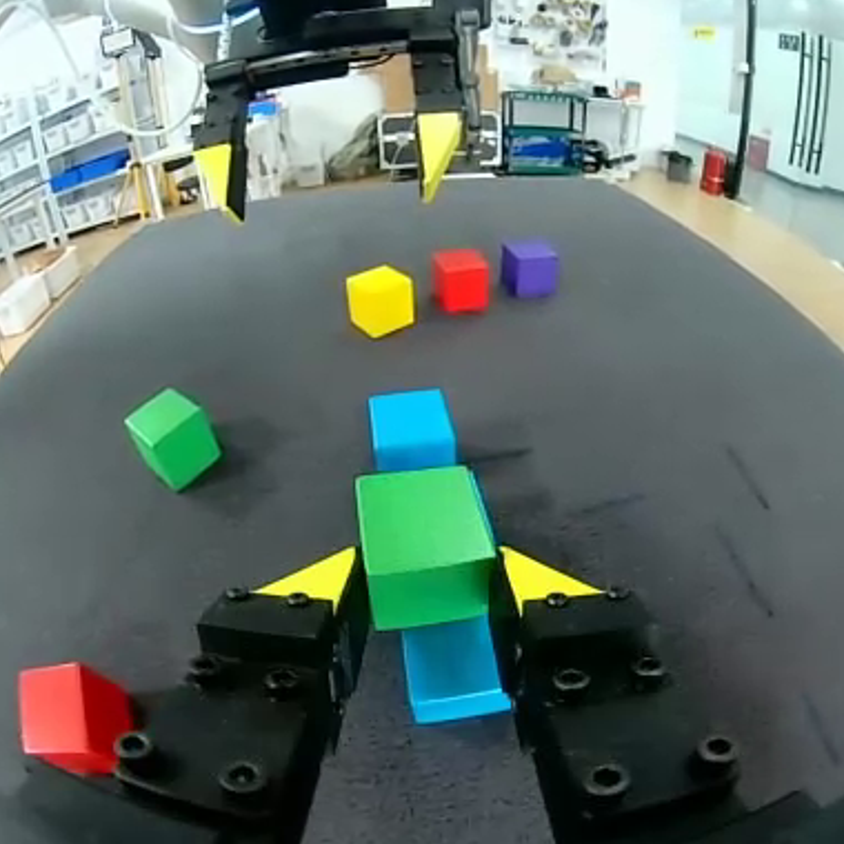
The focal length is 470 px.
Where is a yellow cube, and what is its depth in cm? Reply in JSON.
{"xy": [380, 300], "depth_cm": 27.5}
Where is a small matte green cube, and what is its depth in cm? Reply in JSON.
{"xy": [425, 540], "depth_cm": 10.0}
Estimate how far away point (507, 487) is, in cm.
18.7
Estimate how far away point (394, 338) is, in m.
0.279
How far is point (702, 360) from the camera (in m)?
0.254
